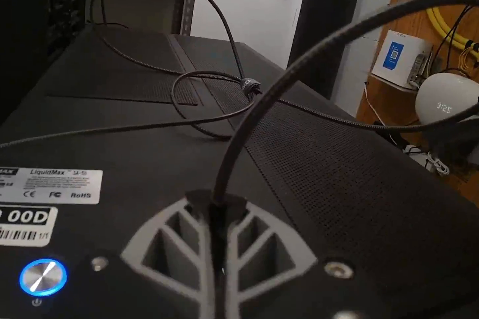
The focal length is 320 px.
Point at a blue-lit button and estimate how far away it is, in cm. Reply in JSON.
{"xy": [43, 276], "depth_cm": 11.3}
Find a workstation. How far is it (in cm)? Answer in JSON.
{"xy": [49, 87], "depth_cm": 28.4}
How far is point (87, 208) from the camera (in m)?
0.15
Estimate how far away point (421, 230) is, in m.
0.18
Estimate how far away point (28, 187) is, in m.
0.16
